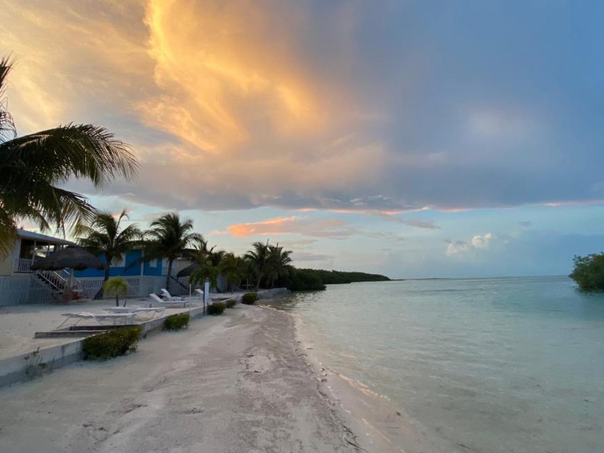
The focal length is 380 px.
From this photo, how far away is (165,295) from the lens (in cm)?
1937

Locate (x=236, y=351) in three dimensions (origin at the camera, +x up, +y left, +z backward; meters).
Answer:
(-3.05, 1.62, -9.32)

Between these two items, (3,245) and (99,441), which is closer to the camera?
(99,441)

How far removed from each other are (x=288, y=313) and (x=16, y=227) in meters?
17.0

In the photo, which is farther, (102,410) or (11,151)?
(11,151)

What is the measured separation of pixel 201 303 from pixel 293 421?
15.2 metres

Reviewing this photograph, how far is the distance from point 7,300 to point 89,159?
12359mm

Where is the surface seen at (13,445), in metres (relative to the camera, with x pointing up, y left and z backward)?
(-2.11, 2.79, -3.62)

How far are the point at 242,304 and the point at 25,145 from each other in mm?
22101

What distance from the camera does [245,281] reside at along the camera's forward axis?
5236 centimetres

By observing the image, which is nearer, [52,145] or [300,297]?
[52,145]

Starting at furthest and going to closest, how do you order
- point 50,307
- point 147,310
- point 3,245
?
point 50,307 > point 147,310 > point 3,245

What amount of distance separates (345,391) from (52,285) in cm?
1764

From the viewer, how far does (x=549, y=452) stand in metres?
5.20

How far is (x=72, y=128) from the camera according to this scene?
6.77 meters

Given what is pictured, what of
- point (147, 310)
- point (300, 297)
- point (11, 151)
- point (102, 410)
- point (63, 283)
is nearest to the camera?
point (102, 410)

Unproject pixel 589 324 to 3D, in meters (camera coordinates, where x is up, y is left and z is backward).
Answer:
(-4.90, -14.26, -19.77)

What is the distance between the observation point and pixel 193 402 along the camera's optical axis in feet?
17.4

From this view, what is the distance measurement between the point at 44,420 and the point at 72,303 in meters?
15.1

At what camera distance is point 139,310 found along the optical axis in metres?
10.8

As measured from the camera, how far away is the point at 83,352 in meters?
7.19

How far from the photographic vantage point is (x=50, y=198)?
6857 millimetres

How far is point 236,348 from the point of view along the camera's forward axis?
9.69 meters
